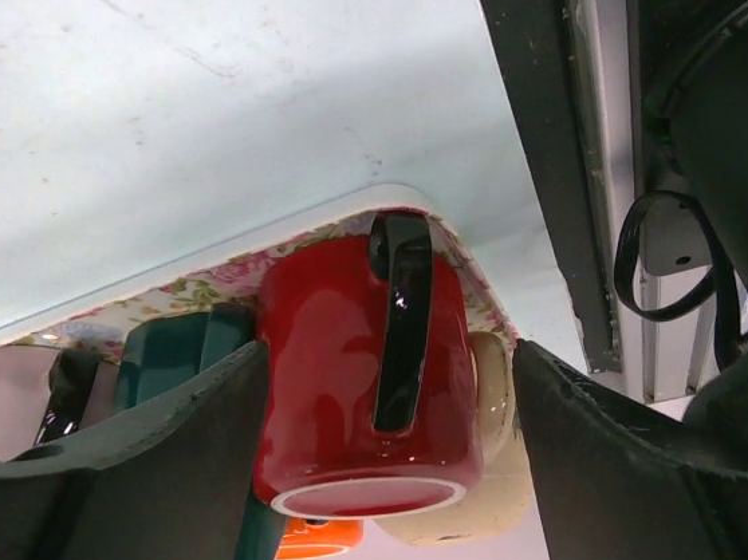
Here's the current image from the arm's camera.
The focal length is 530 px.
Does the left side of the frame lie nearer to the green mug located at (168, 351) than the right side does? Yes
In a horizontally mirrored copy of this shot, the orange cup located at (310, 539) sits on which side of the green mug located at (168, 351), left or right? Left
